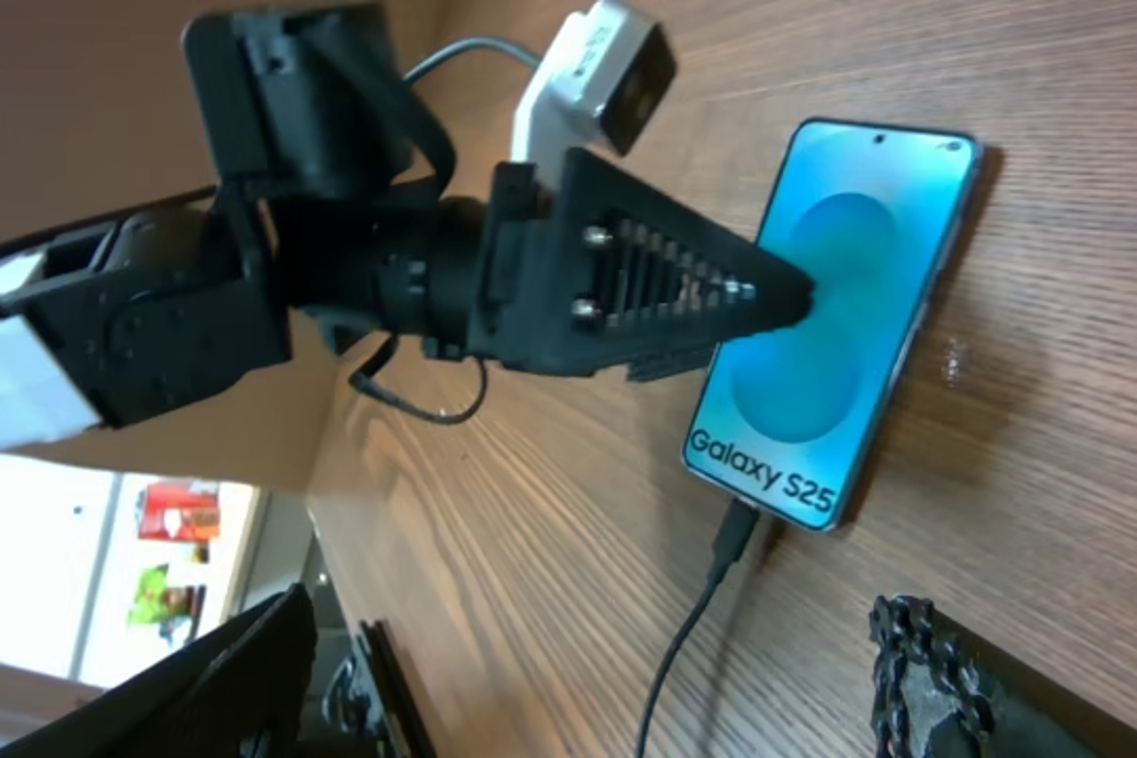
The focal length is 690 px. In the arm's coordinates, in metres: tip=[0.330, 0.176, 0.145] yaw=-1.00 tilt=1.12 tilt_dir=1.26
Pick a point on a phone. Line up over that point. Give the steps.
Phone: at (872, 188)
Spot straight below the gripper: (1057, 626)
Error right in the picture: about -0.028 m
Error up in the picture: about 0.151 m
Picture right, in the arm's axes = (cos(yaw), sin(yaw)) = (cos(-1.00), sin(-1.00)) = (0.540, -0.841)
Picture up, in the arm's axes = (-sin(yaw), cos(yaw)) = (0.841, 0.540)
Move = error right * picture right + error up * picture up = -0.028 * (0.540, -0.841) + 0.151 * (0.841, 0.540) = (0.112, 0.105) m
Goal = tip + move = (0.330, 0.176) + (0.112, 0.105) = (0.442, 0.281) m
Length of the move = sqrt(0.112^2 + 0.105^2) = 0.154 m
Lined up before moving (within 0.02 m)? 0.154 >= 0.02, so no
